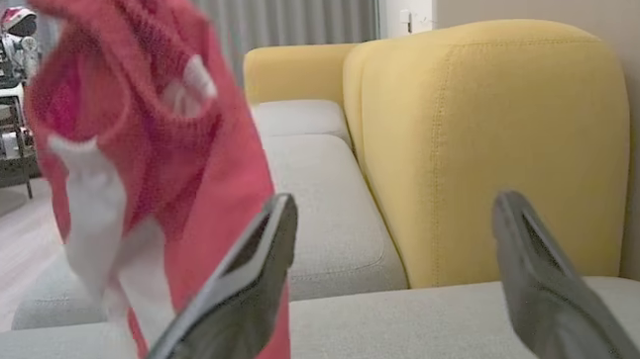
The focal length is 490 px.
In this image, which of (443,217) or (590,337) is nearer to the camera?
(590,337)

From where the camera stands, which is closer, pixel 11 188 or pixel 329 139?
pixel 329 139

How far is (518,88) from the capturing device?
582 millimetres

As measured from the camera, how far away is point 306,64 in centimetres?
276.5

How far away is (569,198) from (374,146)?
538mm

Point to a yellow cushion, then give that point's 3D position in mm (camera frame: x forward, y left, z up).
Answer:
(485, 145), at (603, -209, 41)

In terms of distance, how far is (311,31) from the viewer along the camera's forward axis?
353.6cm

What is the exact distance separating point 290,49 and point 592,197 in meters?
2.383

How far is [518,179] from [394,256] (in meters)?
0.250

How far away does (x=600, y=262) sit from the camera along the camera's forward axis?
63.7cm

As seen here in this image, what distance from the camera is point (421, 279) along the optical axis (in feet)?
2.288

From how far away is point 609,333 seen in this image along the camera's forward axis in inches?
2.73

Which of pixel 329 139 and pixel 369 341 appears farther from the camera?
pixel 329 139

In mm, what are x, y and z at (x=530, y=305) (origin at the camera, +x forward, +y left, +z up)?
(82, -36, -21)

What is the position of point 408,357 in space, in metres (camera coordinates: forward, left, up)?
(0.436, -0.077, -0.152)

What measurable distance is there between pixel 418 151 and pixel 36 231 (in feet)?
6.070

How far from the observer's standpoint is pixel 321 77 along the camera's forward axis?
275.6 centimetres

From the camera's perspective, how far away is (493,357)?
42.5 centimetres

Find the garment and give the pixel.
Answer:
(168, 165)
